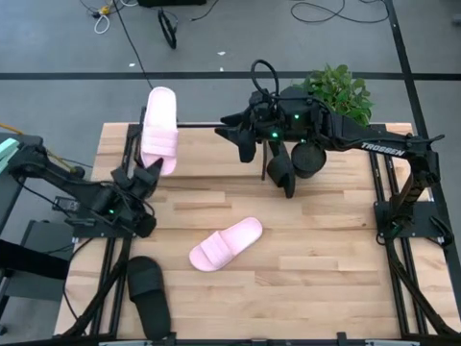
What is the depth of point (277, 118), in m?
0.638
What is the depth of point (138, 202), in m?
0.798
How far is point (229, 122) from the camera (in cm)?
71.2
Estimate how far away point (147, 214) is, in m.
0.745
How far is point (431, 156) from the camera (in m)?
0.689
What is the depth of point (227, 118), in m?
0.705
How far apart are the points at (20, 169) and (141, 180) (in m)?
0.295
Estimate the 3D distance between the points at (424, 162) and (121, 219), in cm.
70.6
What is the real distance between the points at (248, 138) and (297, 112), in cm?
10.6
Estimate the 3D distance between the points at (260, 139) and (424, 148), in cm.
34.0
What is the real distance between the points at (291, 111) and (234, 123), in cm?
18.7
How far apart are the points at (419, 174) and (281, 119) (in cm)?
32.3
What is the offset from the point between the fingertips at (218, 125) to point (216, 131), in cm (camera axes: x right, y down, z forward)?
-0.2, 1.6, -2.0
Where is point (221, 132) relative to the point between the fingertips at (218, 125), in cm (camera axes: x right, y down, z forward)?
0.9, 1.9, -2.6
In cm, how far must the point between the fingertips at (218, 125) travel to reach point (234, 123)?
4.0
